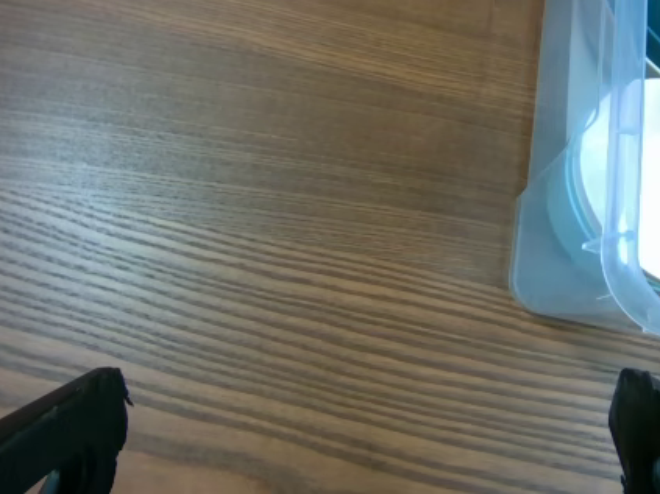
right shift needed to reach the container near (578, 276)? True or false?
True
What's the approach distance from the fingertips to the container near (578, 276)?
Roughly 14.9 cm.
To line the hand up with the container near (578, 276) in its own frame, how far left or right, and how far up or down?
Right: 10.6 cm, down: 7.1 cm.
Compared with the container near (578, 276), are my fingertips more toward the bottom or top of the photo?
Bottom.
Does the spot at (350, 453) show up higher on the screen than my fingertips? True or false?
False.
